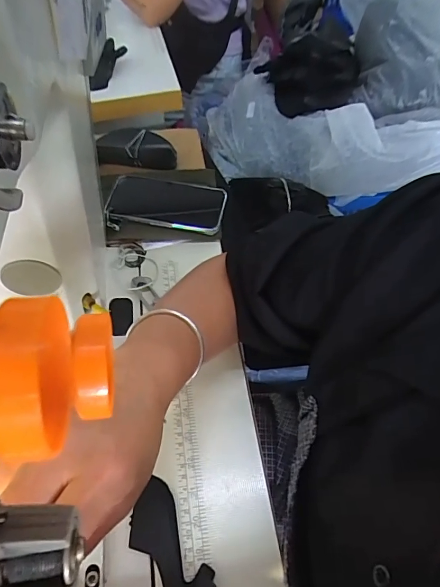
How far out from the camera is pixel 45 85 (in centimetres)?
23.1

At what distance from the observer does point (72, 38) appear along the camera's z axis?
0.702 ft

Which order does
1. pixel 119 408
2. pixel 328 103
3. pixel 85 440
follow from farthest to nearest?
pixel 328 103 → pixel 119 408 → pixel 85 440

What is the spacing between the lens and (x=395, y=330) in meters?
0.245

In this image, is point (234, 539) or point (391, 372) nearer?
point (391, 372)

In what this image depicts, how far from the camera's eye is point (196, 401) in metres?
0.417

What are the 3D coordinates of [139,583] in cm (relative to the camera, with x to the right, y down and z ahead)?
(-6.7, 24.3, 32.6)

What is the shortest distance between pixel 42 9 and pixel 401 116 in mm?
711

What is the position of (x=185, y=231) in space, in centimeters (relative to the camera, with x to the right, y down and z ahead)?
(-4.7, -8.4, 53.0)

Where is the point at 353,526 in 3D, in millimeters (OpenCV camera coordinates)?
(84, 147, 245)

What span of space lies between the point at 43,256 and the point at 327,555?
0.297 meters

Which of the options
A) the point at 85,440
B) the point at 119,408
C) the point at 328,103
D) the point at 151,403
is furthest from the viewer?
the point at 328,103

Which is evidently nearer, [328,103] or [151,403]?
[151,403]

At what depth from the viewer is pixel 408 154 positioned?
684 millimetres

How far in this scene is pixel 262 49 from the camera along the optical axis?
3.214ft

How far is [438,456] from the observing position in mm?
206

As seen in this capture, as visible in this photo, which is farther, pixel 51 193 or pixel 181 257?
pixel 181 257

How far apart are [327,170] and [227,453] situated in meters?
0.559

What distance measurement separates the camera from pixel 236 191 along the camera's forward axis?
72.9 cm

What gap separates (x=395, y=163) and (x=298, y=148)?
18.7cm

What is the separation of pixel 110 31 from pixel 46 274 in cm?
74.1

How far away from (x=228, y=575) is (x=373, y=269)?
11.17 inches

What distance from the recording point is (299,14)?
3.501 feet
